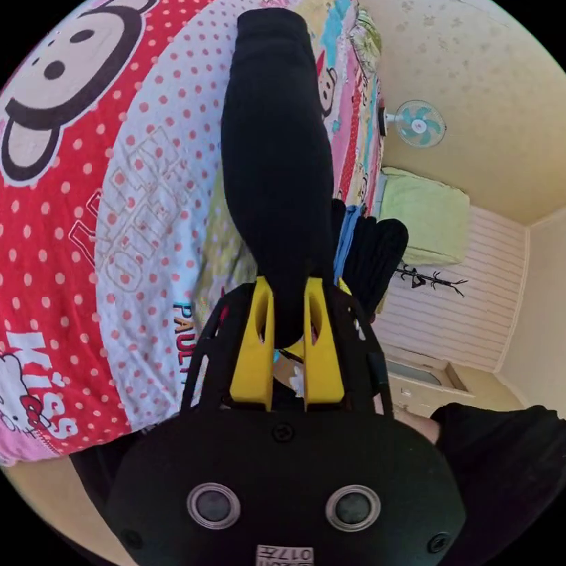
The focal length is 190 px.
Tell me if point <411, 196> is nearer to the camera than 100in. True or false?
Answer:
True
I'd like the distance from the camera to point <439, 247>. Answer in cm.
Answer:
Estimated at 170.4cm.
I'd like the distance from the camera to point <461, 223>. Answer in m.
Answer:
1.522m, roughly.
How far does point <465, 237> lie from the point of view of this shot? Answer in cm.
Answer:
The depth is 153.7cm.
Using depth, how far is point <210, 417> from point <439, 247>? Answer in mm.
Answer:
Best guess: 2461mm.
